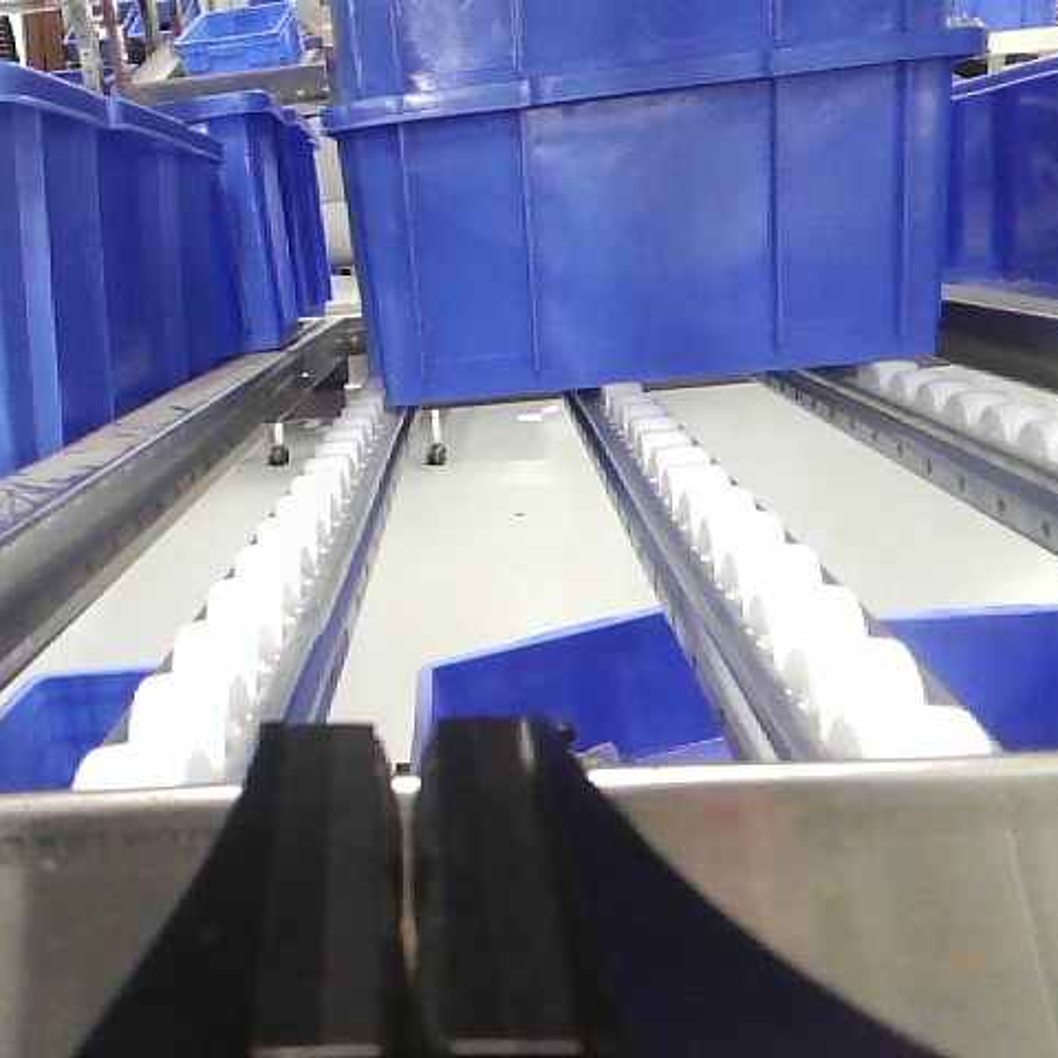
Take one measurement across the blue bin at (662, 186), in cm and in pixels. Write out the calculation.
Physical span ≈ 33.1 cm
Edge pixels: (351, 217), (946, 158)
Span in the image = √((946 − 351)² + (217 − 158)²) = 598 px
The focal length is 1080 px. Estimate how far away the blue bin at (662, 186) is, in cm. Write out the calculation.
Distance = focal length × physical span ÷ span in the image = 1080 × 33.1 ÷ 598 = 59.8 cm
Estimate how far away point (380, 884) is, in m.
0.086
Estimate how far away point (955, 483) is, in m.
0.505
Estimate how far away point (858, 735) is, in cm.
23.3
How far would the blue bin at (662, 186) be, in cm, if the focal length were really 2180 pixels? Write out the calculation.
Distance = focal length × physical span ÷ span in the image = 2180 × 33.1 ÷ 598 = 120.7 cm
